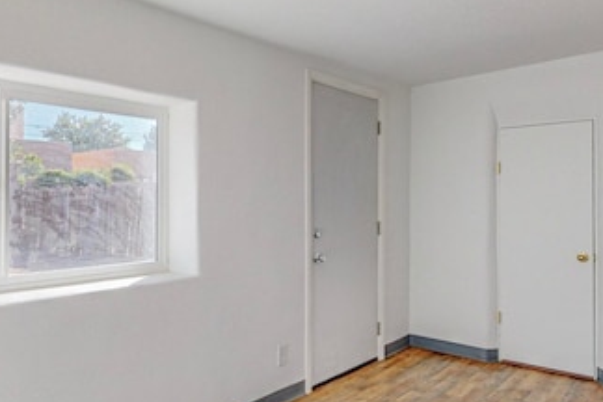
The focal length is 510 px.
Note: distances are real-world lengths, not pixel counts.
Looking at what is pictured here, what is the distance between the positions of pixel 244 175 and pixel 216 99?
490mm

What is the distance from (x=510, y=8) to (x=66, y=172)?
8.10ft

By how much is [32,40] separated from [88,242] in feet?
3.32

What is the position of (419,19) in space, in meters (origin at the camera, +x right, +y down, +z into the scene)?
(0.65, -1.02, 2.94)

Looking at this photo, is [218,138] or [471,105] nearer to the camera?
[218,138]

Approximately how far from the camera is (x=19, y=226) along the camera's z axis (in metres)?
2.26

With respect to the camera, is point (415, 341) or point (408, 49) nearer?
point (408, 49)

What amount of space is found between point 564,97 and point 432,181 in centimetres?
118

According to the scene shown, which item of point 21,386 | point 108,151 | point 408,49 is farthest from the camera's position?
point 408,49

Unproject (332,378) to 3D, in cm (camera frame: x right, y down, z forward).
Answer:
(21, 131, 381)

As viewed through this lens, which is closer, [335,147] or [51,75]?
[51,75]

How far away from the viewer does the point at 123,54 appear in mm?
2456

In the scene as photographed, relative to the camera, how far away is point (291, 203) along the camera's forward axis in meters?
3.45

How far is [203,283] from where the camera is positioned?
9.36ft

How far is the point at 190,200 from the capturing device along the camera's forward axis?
283cm

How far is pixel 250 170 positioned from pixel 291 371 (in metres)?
1.38

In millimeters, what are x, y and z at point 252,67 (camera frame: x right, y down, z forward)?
(-319, -828, 3167)

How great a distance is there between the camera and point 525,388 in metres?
3.75

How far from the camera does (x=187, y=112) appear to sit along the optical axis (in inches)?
112

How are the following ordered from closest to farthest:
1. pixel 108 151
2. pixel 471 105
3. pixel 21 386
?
pixel 21 386 < pixel 108 151 < pixel 471 105

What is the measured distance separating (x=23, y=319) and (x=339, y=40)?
2.37m

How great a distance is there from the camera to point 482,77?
171 inches

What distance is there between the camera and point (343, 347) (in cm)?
392
